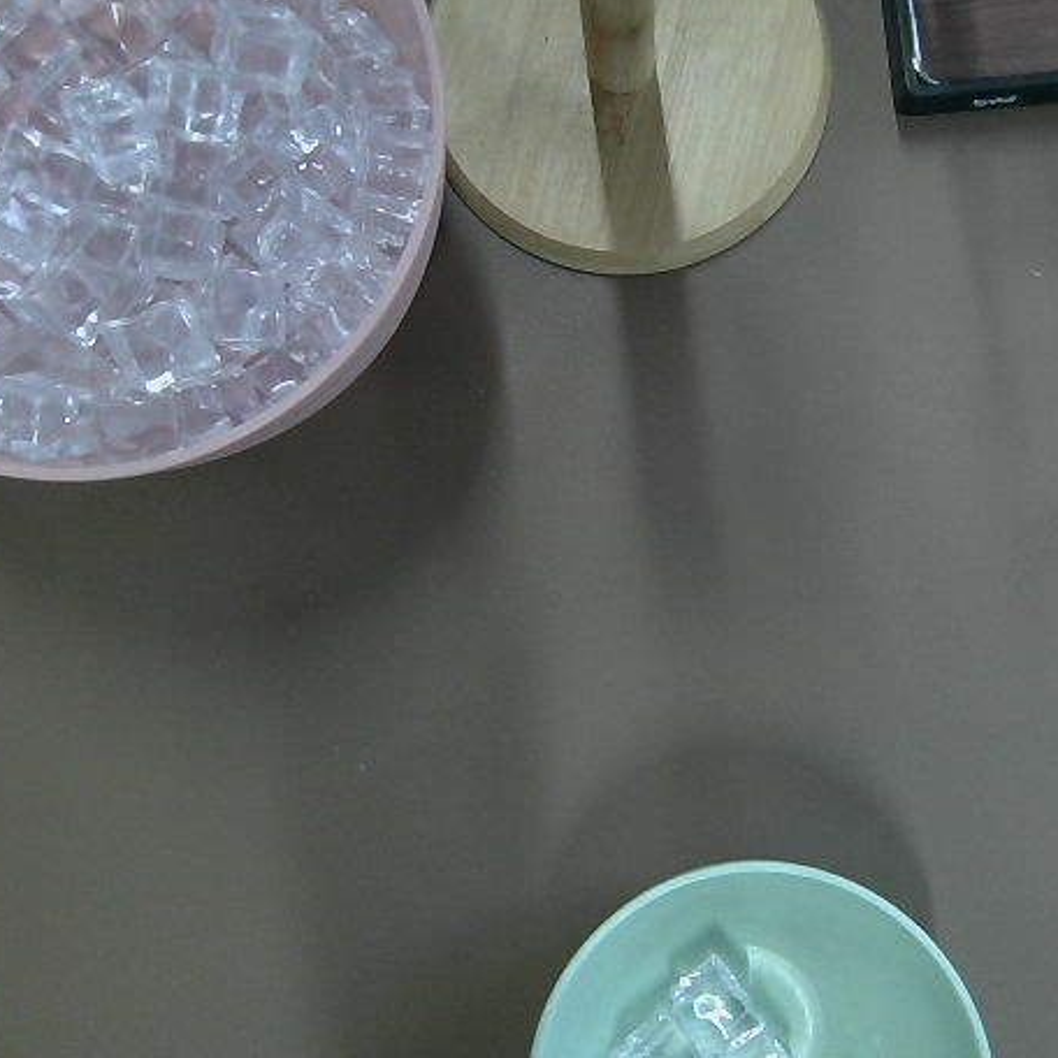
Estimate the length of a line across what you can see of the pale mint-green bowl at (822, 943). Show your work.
Physical span ≈ 11.2 cm
Edges: (571, 959), (947, 959)
Span in pixels = 947 - 571 = 376 px
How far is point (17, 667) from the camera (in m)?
0.37
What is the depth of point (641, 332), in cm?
38.6
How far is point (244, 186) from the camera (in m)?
0.34
